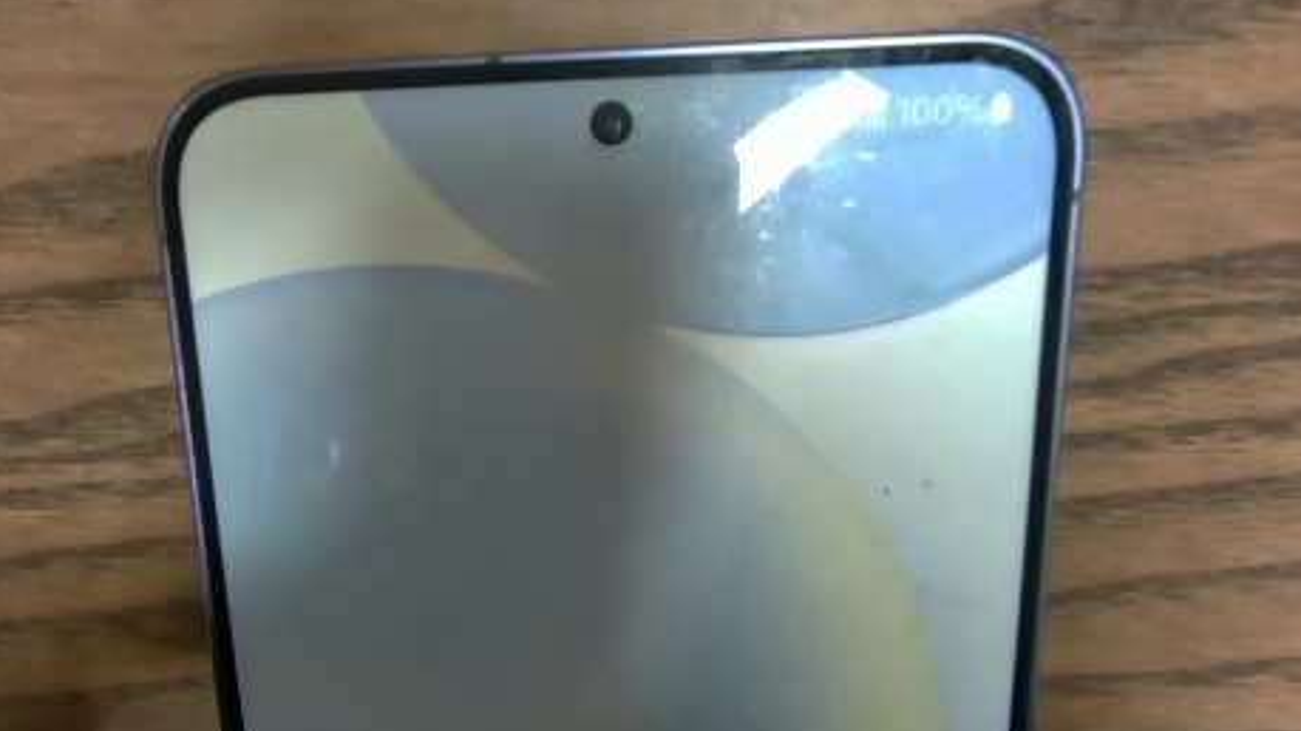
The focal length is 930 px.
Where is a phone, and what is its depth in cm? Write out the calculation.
Pixel: (622, 304)
Opposite edges: (199, 518), (1047, 518)
Apparent size = 1047 − 199 = 848 px
True size ≈ 8.1 cm
Distance from the camera = focal length × true size ÷ apparent size = 930 × 8.1 ÷ 848 = 8.9 cm
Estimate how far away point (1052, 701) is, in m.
0.094
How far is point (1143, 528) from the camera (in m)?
0.090
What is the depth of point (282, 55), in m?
0.081
